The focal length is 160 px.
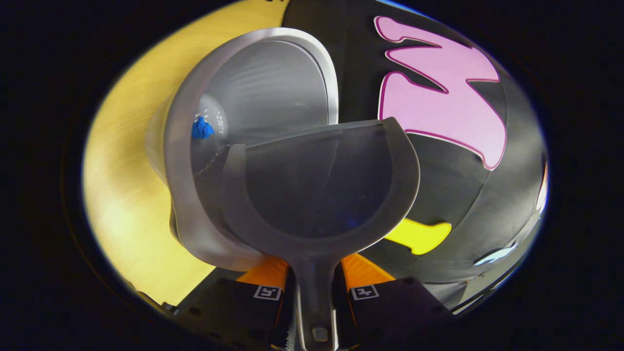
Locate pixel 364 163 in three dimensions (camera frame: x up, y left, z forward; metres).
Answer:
(0.020, -0.055, 0.159)

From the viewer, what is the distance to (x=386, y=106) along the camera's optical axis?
0.265 m

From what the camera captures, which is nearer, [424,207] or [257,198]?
[257,198]

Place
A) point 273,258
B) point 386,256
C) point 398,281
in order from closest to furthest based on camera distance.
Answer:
point 398,281
point 273,258
point 386,256

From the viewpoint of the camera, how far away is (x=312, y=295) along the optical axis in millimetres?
75

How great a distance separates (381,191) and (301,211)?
0.274ft

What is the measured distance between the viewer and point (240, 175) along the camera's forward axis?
169 mm

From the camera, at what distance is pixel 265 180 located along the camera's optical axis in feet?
0.558

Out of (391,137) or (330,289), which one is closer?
(330,289)

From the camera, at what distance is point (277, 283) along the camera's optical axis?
76 millimetres

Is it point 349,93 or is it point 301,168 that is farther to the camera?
point 349,93

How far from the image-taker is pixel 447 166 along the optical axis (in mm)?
261

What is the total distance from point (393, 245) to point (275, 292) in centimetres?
54.0

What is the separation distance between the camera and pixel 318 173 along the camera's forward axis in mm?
164

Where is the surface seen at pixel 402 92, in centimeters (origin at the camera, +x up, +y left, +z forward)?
(19.9, -18.1, 23.0)

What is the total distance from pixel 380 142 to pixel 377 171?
0.138 feet

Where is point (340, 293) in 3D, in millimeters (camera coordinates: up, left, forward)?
(-74, -16, 66)

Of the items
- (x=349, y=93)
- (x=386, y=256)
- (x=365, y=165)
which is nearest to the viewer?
(x=365, y=165)

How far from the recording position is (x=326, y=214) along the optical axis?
14.6 centimetres

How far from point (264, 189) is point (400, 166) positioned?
0.147 m

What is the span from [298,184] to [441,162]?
33.0 centimetres

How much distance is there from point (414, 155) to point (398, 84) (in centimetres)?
22.9

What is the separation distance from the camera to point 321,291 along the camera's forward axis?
7.7 centimetres
